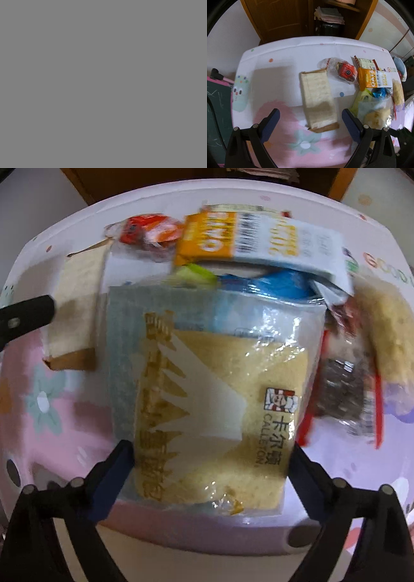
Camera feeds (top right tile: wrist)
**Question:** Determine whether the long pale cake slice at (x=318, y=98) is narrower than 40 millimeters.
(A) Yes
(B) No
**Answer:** (B)

